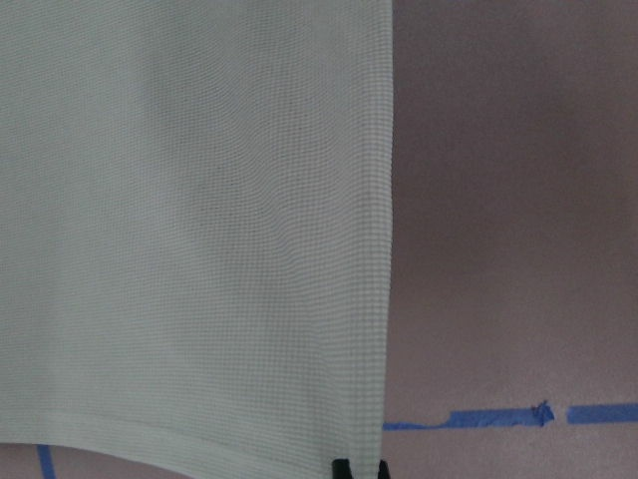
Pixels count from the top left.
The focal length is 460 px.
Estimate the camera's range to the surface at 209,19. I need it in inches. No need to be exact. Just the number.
10

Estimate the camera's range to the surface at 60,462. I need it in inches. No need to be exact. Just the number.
12

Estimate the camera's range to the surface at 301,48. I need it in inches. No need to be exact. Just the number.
9

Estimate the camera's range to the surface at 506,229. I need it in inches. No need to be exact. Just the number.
9

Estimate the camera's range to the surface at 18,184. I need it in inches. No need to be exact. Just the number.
11

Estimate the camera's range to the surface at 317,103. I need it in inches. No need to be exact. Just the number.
8

